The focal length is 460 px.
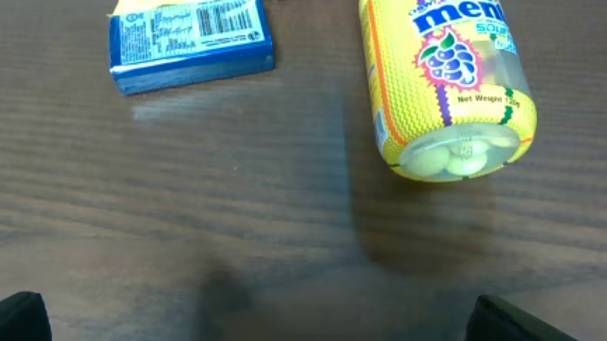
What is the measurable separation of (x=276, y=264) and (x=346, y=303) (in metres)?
0.031

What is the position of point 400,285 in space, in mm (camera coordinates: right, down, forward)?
(37, 44, 183)

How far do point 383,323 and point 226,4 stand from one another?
0.525 ft

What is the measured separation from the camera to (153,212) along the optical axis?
19.3 centimetres

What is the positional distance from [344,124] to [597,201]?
10.9 centimetres

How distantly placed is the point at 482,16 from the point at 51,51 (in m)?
0.212

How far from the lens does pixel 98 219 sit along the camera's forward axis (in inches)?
7.51

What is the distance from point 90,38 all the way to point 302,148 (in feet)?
0.443

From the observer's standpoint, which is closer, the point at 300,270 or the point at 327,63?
the point at 300,270

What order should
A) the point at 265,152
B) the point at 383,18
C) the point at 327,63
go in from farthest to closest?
the point at 327,63 > the point at 265,152 > the point at 383,18

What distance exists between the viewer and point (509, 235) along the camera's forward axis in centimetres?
19.4

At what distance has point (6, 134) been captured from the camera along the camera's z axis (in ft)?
0.685

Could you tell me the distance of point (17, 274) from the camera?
0.179 m

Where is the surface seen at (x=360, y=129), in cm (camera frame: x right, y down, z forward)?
(2.6, -1.9, 21.4)

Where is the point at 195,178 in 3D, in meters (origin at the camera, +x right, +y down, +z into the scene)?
(-0.049, 0.004, 0.201)

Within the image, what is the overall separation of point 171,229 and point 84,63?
0.109 metres

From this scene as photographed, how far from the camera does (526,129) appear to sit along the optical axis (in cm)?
16.3

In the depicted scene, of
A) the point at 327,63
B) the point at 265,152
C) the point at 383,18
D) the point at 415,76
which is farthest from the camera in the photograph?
the point at 327,63

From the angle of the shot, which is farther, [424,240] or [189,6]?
[189,6]

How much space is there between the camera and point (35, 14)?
245mm

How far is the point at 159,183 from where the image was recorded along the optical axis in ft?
0.654

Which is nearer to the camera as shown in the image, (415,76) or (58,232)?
(415,76)

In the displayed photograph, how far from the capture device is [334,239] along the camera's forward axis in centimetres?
19.0
